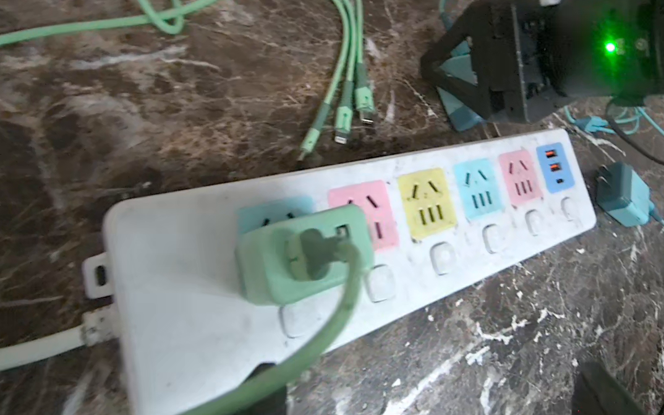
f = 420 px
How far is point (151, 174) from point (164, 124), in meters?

They're about 0.023m apart.

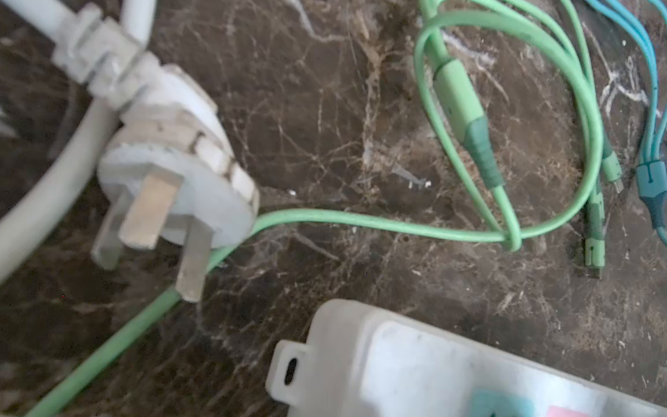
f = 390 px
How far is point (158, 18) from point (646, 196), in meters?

They're about 0.276m apart.

